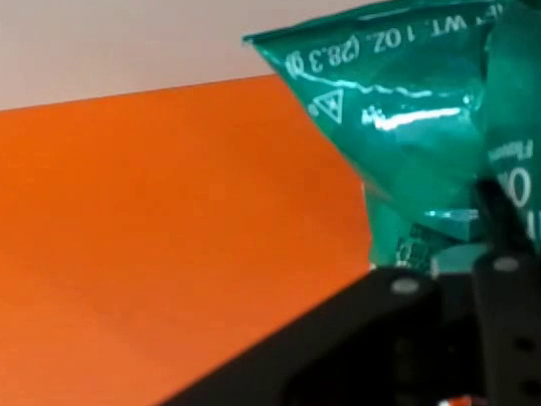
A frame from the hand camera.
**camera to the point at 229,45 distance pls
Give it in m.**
About 0.366 meters

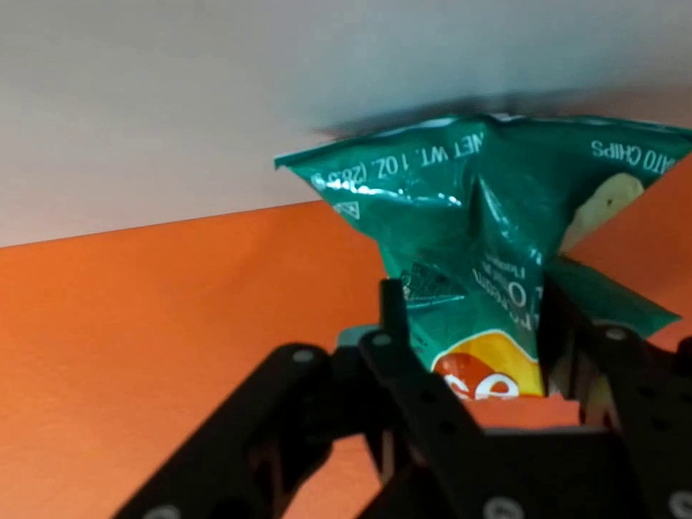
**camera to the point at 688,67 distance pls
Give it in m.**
About 0.156 meters

